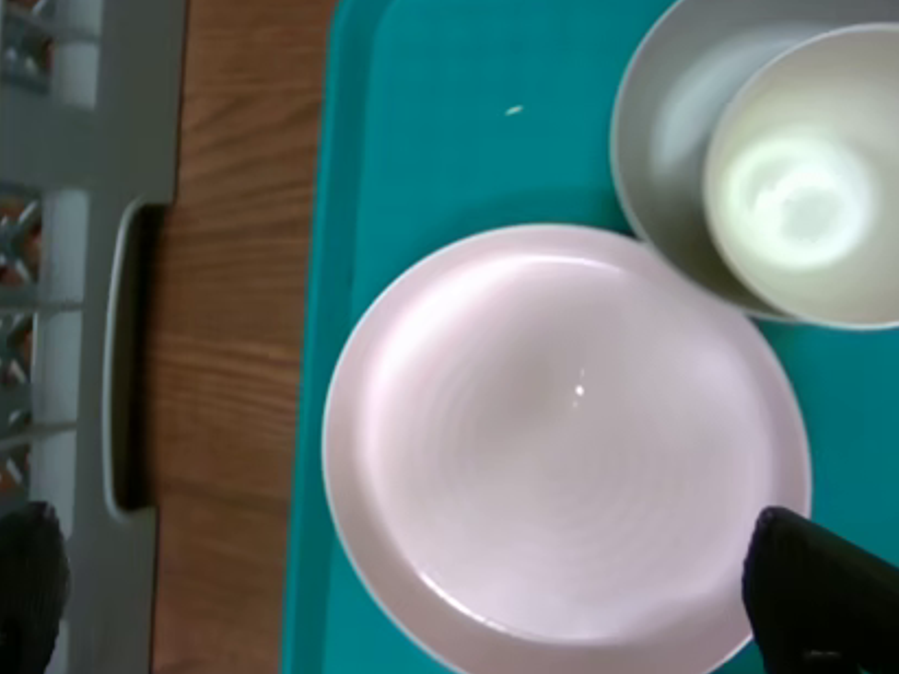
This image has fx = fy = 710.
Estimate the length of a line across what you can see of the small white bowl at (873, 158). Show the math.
Real size ≈ 7.8 cm
Opposite edges: (874, 25), (874, 327)
Apparent size = 327 - 25 = 302 px
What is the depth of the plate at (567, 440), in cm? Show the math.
Real size ≈ 19.0 cm
Opposite edges: (324, 452), (808, 452)
Apparent size = 808 - 324 = 484 px
Distance = focal length · real size / apparent size = 710 · 19.0 / 484 = 27.9 cm
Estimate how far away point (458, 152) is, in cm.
30.9
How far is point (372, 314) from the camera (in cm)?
30.0
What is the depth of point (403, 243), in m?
0.32
